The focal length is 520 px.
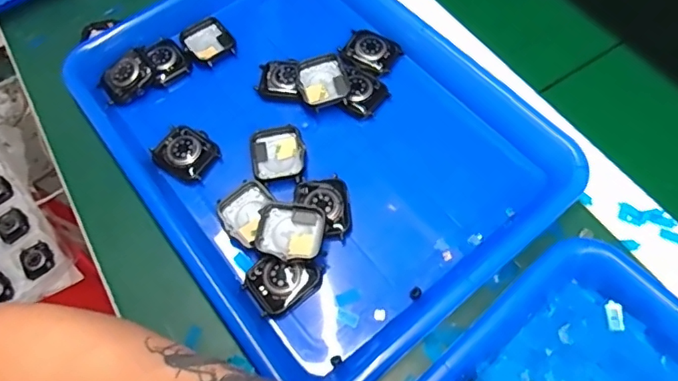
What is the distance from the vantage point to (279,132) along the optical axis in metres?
0.378

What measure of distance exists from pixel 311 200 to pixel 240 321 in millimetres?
90

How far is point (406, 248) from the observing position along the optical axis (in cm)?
34.9

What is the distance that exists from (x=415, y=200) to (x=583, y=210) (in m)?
0.113

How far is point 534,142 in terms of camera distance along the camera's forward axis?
0.383 metres

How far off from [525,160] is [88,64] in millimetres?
343

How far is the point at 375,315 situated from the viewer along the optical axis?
1.076 feet

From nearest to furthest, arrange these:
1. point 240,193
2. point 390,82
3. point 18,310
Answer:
point 18,310 → point 240,193 → point 390,82

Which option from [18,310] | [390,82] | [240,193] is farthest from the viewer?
[390,82]

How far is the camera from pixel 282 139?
1.239ft

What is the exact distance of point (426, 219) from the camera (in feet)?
1.180

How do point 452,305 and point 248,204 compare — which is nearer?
point 452,305

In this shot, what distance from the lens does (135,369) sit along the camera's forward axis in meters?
0.261

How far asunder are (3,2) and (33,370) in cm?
32.7

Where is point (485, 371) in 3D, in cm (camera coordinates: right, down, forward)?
(8.4, 10.3, 30.9)

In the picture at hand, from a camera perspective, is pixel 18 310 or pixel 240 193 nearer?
pixel 18 310

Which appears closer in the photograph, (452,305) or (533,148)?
(452,305)

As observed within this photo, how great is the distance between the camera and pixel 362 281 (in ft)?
1.109

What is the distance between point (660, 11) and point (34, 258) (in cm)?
113.4

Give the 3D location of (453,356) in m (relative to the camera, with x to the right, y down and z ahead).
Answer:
(0.063, 0.091, 0.297)

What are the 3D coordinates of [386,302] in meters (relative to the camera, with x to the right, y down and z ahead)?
(0.030, 0.070, 0.332)

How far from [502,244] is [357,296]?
0.314 ft

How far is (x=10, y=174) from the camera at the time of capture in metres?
0.716
